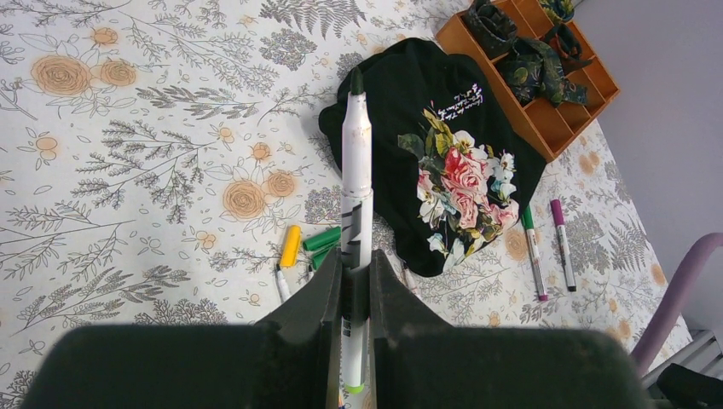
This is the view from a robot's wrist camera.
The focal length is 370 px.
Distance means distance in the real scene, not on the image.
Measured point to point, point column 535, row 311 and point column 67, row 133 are fifty-five centimetres apart.
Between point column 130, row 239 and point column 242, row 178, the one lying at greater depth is point column 242, row 178.
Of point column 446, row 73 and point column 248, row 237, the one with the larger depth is point column 446, row 73.
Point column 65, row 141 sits thirty centimetres from the camera.
